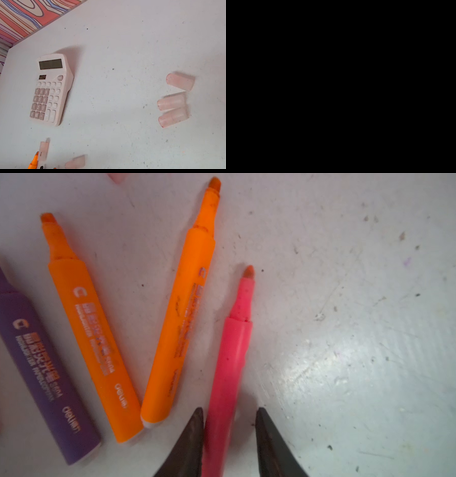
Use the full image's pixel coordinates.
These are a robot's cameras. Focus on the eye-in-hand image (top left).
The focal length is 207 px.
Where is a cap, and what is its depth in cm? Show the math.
Pixel: (173, 100)
Endpoints: (157, 105), (186, 98)
Apparent size = sqrt((186 - 157)^2 + (105 - 98)^2) = 30 px
Real size: about 4.0 cm
Depth = focal length * real size / apparent size = 207 * 4.0 / 30 = 27.6 cm
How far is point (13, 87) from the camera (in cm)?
64.8
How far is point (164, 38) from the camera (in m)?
0.339
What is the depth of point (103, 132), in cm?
35.0
